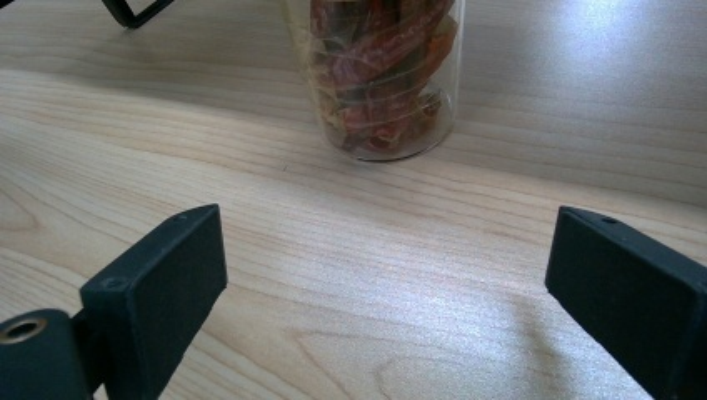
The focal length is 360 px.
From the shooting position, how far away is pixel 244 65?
206 millimetres

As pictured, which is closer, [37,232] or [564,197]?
[564,197]

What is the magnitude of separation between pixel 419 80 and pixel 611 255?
7.9cm

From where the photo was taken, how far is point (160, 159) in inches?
6.72

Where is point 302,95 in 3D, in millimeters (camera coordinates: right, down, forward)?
(-25, -52, 180)

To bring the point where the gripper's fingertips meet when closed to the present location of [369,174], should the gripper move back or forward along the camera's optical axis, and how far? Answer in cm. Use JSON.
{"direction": "forward", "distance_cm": 3.4}

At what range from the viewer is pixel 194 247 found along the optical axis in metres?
0.076

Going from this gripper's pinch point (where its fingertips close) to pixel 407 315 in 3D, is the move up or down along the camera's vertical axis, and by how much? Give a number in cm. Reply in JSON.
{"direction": "down", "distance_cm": 2.9}

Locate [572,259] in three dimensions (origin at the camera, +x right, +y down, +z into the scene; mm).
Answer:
(47, 13, 78)

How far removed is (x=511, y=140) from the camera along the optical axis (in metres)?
0.143

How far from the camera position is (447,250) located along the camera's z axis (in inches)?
4.77

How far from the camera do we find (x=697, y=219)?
112mm

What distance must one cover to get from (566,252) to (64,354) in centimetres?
9.2

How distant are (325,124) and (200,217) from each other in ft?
0.262

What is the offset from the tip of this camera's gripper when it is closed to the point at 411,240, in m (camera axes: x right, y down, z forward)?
(0.011, 0.007, 0.013)

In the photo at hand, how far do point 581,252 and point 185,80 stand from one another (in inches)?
8.31

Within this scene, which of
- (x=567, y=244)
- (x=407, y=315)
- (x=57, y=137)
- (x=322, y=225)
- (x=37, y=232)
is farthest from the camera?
(x=57, y=137)

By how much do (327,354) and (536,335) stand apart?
0.197ft

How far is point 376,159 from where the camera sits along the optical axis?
0.484 feet

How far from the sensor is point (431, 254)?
0.398 feet

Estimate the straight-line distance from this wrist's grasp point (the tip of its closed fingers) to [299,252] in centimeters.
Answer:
3.5

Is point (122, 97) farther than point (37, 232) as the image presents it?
Yes

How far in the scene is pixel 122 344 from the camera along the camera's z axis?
0.189 ft

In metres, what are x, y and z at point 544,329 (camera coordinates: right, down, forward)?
(0.054, 0.037, 0.102)

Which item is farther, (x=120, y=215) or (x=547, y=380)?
(x=120, y=215)

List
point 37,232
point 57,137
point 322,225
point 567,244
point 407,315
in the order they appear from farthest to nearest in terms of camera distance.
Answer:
point 57,137 → point 37,232 → point 322,225 → point 407,315 → point 567,244

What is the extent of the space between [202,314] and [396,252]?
6.5 cm
